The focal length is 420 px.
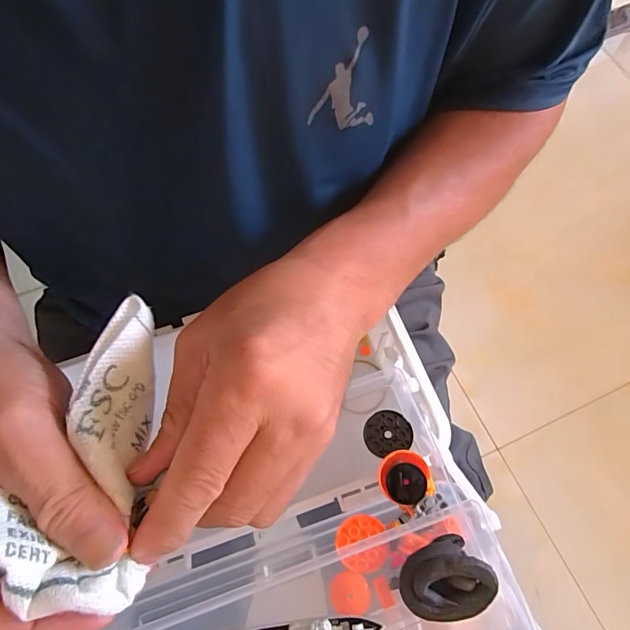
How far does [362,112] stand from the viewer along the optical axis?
0.730 feet

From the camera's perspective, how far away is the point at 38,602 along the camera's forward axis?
0.144m

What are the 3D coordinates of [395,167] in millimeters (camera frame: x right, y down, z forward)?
(49, -88, 267)

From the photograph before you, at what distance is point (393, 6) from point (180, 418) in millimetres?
197

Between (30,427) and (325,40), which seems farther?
(325,40)

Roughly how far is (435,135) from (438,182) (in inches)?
1.22

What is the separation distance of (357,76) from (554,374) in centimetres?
84.6

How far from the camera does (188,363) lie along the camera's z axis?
0.635 ft

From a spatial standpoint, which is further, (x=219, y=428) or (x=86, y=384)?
(x=86, y=384)

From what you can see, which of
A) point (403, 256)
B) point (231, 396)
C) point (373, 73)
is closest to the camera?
point (231, 396)

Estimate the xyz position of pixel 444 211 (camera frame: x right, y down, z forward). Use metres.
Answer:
(0.078, -0.061, 0.261)

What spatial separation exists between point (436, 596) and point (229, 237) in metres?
0.219

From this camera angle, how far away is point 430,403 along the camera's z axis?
0.276 meters

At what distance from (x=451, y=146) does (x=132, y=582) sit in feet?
0.931

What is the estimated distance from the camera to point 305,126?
216 mm

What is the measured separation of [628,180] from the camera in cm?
105.8

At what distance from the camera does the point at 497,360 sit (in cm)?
84.7

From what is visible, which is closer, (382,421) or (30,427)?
(30,427)

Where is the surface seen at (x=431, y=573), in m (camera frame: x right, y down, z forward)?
(0.054, 0.121, 0.185)

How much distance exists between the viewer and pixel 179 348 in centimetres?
20.2

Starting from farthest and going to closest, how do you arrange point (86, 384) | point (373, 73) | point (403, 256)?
point (403, 256) > point (373, 73) > point (86, 384)

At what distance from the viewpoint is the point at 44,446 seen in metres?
0.165

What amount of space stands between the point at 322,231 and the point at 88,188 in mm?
123
